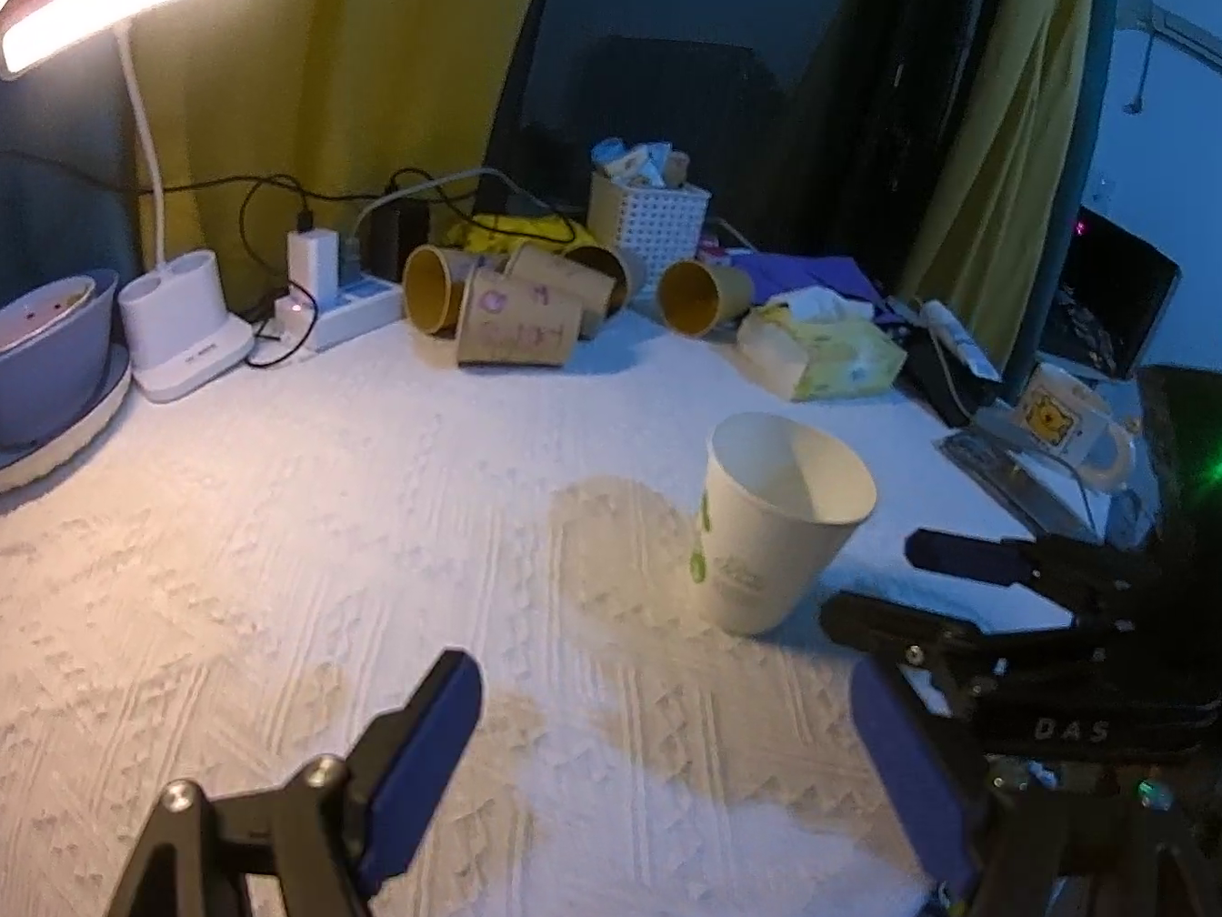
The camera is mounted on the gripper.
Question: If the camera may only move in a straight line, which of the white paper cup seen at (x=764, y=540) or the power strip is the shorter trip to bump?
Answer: the white paper cup

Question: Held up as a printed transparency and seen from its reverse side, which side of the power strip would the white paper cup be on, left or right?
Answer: left

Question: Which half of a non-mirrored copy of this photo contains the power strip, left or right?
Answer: left

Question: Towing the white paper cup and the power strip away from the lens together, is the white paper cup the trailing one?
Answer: yes

